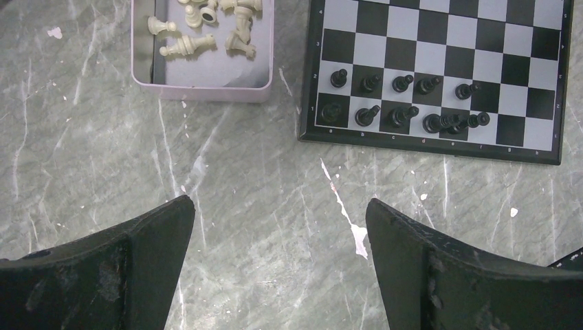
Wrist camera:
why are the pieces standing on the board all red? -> They aren't red, they're black.
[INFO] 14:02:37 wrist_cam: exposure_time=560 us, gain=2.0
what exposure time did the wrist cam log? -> It logged an exposure time of 560 us.
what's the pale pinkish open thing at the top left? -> It's an open box holding cream-coloured chess pieces.
Assess if the spot at pixel (342, 234) is at a larger distance from the camera than the spot at pixel (390, 288). Format: JSON -> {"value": true}
How far away from the viewer does the table located at (241, 172) sit (millimetres)? No need to be exact. Format: JSON -> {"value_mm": 296}
What's the distance to the spot at pixel (394, 76) from the camera position (millimetres)? No need to be exact. Format: JSON -> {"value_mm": 293}
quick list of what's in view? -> chessboard, black and cream chess pieces, open box, grey marbled surface, gripper fingers
